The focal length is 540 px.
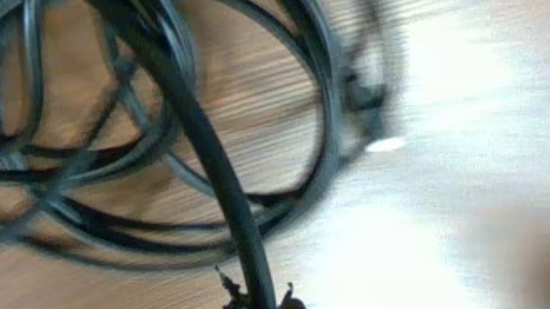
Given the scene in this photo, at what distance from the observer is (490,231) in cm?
26.2

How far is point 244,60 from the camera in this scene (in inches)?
6.68

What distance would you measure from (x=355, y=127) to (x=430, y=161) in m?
0.044

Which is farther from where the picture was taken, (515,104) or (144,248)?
(515,104)

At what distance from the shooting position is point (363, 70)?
0.622 ft

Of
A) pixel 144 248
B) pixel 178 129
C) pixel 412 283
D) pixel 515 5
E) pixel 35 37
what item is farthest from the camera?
pixel 412 283

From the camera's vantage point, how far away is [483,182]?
244mm

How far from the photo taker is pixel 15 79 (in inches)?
5.72

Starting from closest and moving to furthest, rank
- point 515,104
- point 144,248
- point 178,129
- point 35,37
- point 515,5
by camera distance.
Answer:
point 35,37
point 178,129
point 144,248
point 515,5
point 515,104

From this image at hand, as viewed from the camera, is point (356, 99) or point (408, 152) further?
point (408, 152)

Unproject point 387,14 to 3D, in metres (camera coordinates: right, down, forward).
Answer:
(0.038, -0.048, 0.183)

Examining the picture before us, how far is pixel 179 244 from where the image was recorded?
191mm

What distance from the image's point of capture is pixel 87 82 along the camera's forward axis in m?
0.153

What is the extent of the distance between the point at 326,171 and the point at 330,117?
0.070ft

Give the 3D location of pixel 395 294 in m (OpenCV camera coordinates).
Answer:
(0.056, 0.065, 0.254)

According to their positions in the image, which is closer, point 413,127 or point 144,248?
point 144,248

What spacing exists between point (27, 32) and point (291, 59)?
7.9 cm

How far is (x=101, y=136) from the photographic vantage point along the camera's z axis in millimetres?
155

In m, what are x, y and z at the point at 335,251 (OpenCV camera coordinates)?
(0.025, 0.040, 0.224)

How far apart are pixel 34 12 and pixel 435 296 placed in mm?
220

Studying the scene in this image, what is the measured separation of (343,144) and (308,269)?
2.21 inches

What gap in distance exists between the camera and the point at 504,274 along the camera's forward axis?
0.931ft
